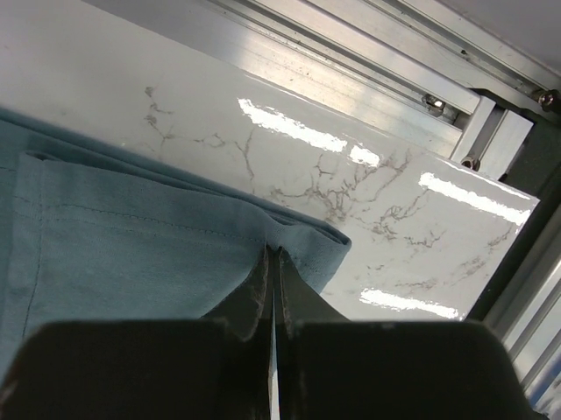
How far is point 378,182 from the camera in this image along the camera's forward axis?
0.158 meters

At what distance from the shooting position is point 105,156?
0.428 ft

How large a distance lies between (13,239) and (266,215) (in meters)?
0.103

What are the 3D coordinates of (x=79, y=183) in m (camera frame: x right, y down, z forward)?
(-0.078, -0.011, 0.133)

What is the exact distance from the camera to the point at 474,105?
0.175 meters

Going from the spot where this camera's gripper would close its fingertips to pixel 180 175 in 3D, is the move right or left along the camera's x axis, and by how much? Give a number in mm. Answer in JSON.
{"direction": "left", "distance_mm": 38}

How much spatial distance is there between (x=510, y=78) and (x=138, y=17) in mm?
211

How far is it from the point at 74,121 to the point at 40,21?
0.032 m

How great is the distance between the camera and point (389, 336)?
0.033 metres

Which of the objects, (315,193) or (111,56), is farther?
(315,193)

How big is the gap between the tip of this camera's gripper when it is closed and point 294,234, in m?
0.014

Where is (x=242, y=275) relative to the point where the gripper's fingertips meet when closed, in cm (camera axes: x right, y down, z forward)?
(-1.5, 0.9, 1.0)

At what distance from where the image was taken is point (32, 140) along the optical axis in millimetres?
121

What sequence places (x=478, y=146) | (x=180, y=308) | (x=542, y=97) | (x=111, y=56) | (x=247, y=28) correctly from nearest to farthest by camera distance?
(x=111, y=56), (x=247, y=28), (x=180, y=308), (x=478, y=146), (x=542, y=97)

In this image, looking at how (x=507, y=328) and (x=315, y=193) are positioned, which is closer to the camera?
(x=315, y=193)

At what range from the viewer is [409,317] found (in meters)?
0.193

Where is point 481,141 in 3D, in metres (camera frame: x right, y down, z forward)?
(0.110, -0.038, 0.184)

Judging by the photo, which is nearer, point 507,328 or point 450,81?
point 450,81

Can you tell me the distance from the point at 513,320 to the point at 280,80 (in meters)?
0.208

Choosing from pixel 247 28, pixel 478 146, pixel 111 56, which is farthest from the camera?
pixel 478 146

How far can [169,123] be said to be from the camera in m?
0.130

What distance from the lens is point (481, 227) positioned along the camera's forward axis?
18.1cm

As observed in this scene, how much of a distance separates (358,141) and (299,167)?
0.028 meters

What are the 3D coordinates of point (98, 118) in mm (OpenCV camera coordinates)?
(-66, -34, 124)

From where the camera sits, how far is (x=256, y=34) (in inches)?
5.57

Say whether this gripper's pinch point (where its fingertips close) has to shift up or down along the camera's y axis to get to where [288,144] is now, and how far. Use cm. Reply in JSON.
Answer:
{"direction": "up", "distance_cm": 4.8}
